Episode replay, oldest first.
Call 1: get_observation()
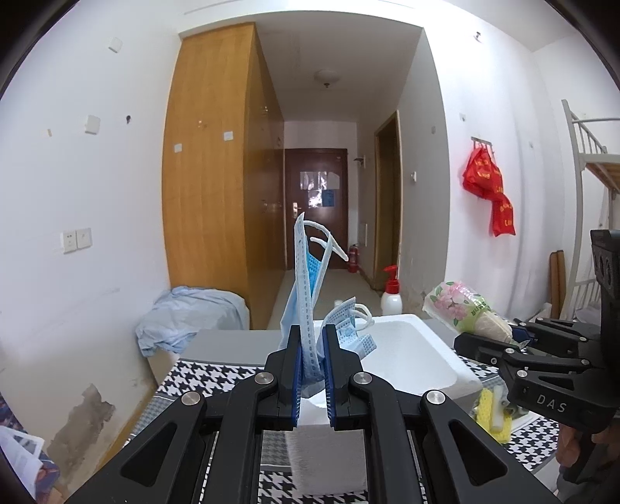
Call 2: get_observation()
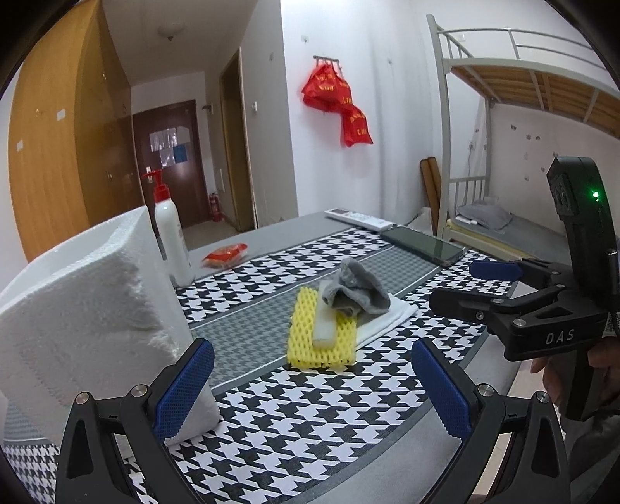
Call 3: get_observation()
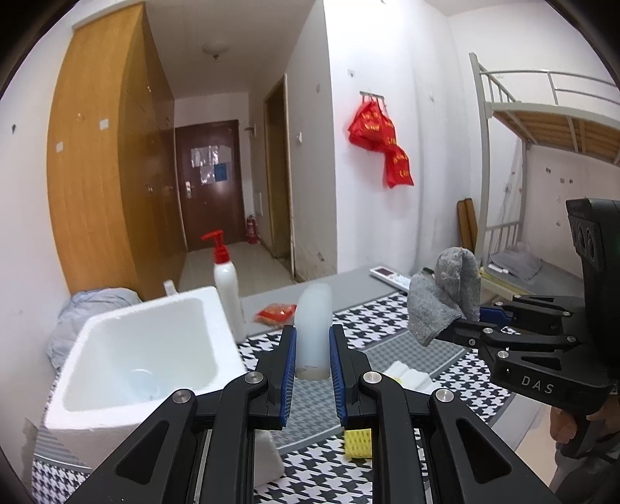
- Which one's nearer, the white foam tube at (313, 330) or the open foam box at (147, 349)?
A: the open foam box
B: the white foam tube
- B
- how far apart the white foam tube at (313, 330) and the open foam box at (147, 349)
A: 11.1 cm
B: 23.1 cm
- B
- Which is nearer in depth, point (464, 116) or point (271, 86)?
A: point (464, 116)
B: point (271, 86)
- A
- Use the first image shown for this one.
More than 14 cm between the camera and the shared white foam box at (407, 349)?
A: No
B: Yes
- B
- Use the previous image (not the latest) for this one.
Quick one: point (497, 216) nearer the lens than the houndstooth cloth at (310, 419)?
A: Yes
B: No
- B
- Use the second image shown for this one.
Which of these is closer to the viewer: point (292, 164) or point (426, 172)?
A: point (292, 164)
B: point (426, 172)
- A
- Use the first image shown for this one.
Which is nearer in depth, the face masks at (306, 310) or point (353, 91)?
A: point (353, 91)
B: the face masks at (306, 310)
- B
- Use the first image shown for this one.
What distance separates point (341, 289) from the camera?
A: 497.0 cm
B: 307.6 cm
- B
